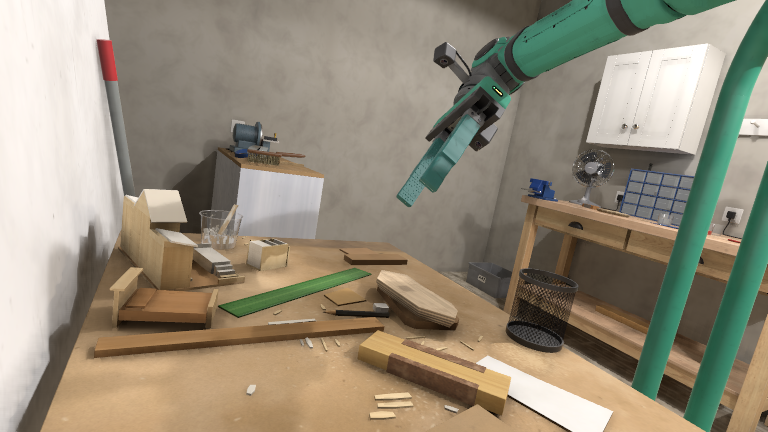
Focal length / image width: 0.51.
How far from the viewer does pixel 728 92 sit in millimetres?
958

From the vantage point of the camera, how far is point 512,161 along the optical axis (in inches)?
146.82

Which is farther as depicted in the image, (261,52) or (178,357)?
(261,52)

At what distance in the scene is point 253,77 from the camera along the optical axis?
2612mm

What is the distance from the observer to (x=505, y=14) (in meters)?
3.43

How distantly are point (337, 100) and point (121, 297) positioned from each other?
264.5 cm

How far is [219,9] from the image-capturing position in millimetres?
2437

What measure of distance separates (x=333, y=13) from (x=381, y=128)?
0.87 m

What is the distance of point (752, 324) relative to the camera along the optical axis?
2.16 meters

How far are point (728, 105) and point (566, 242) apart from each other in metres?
2.23

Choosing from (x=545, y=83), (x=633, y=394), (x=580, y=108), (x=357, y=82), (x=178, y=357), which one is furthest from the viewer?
(x=545, y=83)

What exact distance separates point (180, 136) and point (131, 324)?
2.36 metres

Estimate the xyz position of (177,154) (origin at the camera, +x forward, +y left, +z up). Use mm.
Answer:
(2508, 1302, 388)

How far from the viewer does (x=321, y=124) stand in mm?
2894

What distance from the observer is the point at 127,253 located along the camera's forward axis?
63.8 centimetres

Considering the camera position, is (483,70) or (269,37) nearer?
(483,70)

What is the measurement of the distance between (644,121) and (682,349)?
1.37 metres

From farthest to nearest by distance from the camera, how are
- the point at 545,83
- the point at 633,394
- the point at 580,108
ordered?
the point at 545,83 → the point at 580,108 → the point at 633,394

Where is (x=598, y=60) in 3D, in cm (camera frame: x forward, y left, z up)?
(305.1, -164.5, 119.2)

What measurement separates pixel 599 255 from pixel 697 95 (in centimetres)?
119.2

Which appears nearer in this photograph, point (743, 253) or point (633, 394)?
point (633, 394)

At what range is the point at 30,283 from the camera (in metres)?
0.36

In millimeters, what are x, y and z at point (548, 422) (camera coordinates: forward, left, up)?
(401, -166, -208)
